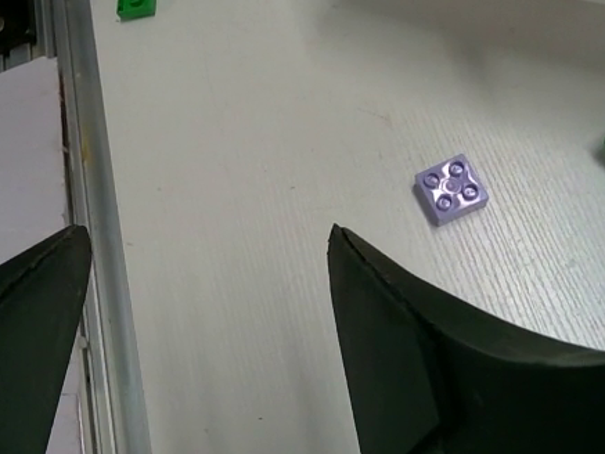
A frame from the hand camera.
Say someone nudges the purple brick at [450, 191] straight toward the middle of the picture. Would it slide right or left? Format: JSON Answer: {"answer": "left"}
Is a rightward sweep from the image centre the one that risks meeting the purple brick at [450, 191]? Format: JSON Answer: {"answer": "yes"}
